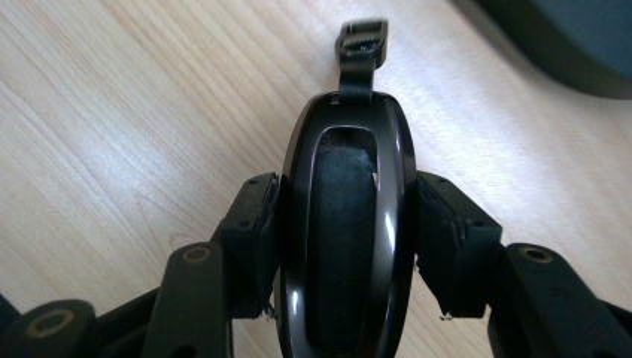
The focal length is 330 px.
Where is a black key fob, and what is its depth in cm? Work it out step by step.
Location: (345, 230)
Edge pixels: (281, 187), (414, 190)
Size in the image = √((414 − 281)² + (190 − 187)²) = 133 px
True size ≈ 3.8 cm
Distance = focal length × true size / size in the image = 330 × 3.8 / 133 = 9.4 cm
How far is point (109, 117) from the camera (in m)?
0.17
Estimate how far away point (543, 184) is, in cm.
16.6
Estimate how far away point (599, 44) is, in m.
0.13
